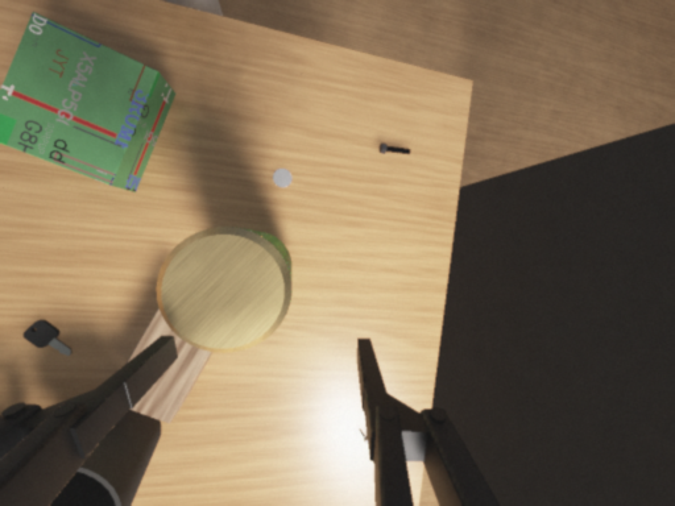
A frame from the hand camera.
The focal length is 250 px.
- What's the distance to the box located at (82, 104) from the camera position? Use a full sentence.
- Relative to the camera, the box located at (82, 104) sits at a depth of 7.3 in.
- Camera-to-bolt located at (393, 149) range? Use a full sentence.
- By my estimate, the bolt located at (393, 149) is 10.1 in from the camera.
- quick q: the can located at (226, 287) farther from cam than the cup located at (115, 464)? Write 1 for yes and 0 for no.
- 0
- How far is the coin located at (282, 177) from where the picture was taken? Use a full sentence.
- The depth of the coin located at (282, 177) is 9.5 in.
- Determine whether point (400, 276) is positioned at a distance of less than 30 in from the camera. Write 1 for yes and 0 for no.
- 1
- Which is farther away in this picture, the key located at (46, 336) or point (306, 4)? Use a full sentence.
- Given the key located at (46, 336) and point (306, 4), the farther one from the lens is point (306, 4).
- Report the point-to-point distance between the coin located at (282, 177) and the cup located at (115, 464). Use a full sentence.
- The vector from the coin located at (282, 177) to the cup located at (115, 464) has a length of 9.9 in.
